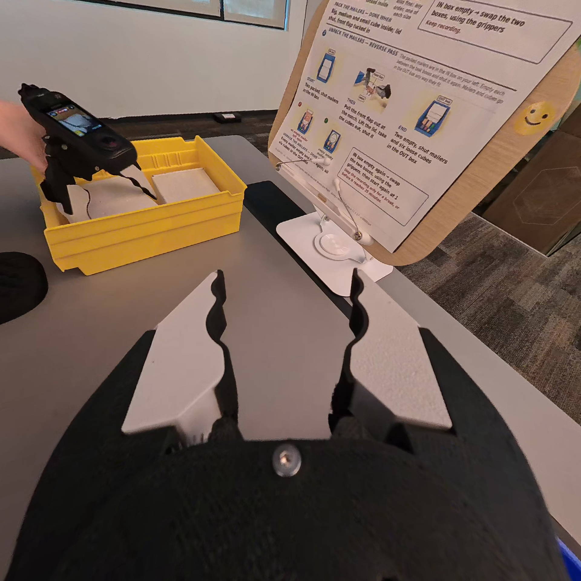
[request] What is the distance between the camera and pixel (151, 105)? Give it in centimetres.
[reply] ~233.9 centimetres
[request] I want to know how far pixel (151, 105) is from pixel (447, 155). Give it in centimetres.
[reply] ~304.3 centimetres
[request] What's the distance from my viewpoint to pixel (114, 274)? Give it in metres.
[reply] ~0.392 metres
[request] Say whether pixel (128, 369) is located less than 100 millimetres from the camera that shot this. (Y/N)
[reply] Y
